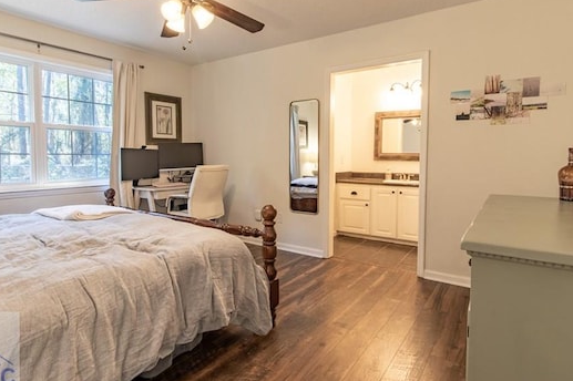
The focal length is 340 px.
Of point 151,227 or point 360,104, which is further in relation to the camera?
point 360,104

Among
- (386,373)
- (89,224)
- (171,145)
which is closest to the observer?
(386,373)

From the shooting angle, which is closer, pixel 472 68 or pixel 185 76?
pixel 472 68

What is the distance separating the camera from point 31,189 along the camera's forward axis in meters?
3.32

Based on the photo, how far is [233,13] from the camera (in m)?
2.27

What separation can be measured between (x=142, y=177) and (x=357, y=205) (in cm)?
284

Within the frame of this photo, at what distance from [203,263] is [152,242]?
12.4 inches

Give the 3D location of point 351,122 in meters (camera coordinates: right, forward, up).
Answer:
(1.00, 5.25, 1.06)

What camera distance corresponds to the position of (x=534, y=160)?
280 cm

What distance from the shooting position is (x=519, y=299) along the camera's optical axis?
0.99 meters

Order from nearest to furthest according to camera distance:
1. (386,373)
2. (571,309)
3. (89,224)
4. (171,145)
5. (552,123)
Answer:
(571,309) < (386,373) < (89,224) < (552,123) < (171,145)

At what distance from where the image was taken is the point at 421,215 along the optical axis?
333 cm

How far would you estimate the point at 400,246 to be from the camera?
14.8ft

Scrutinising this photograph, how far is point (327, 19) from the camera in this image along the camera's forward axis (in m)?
3.24

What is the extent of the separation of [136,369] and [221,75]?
3.95 m

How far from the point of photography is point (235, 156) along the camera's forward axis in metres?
4.63

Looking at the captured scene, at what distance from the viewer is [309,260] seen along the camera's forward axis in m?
3.88

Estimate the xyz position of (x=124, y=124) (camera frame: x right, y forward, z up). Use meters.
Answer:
(-1.92, 3.94, 0.79)

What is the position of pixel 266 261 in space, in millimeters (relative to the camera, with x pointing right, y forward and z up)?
(-138, 2326, -479)

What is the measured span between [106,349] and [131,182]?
298 centimetres

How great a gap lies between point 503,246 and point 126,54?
4.37 m

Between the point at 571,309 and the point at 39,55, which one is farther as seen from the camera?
the point at 39,55

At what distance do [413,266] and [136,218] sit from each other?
9.17 ft
